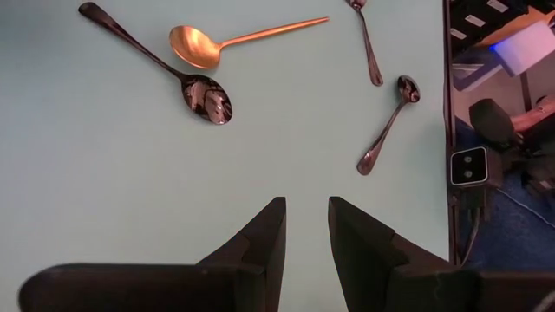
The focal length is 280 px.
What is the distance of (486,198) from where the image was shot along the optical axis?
31.3 cm

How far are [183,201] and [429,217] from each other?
0.279m

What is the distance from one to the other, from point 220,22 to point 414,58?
0.272 m

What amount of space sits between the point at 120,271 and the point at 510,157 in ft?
1.479

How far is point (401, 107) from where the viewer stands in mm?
355

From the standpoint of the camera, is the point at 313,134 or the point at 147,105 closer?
the point at 147,105

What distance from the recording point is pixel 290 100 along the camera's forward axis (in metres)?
0.311

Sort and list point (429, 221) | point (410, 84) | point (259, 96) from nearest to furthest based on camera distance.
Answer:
point (259, 96), point (429, 221), point (410, 84)

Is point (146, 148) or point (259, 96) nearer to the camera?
point (146, 148)

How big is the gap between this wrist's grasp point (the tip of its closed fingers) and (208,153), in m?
0.176

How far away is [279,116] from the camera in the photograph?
301mm

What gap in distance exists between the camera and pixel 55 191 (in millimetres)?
217

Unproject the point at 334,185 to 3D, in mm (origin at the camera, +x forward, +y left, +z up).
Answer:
(301, -58, -28)

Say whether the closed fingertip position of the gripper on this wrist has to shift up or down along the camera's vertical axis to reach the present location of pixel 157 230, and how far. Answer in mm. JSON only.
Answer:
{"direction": "down", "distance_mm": 41}

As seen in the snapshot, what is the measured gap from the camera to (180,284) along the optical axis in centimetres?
3.5

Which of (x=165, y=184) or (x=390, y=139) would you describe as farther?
(x=390, y=139)

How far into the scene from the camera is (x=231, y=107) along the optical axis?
11.23 inches

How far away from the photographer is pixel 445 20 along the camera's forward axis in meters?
0.448

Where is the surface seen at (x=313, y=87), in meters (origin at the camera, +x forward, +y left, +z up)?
(0.326, -0.039, 0.083)

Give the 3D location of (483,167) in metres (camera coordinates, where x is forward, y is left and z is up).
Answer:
(0.314, -0.229, -0.010)

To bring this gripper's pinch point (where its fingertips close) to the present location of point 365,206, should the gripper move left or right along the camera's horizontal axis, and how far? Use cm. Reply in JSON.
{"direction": "right", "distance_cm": 8.3}

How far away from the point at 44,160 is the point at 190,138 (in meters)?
0.113

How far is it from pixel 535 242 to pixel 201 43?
47.1 cm

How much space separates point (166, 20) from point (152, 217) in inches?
7.78

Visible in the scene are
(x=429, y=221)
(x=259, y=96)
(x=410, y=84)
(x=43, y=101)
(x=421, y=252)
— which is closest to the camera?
(x=421, y=252)

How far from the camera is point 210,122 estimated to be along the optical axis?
273mm

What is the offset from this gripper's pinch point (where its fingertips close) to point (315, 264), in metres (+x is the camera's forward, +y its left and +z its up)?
(0.162, -0.024, -0.083)
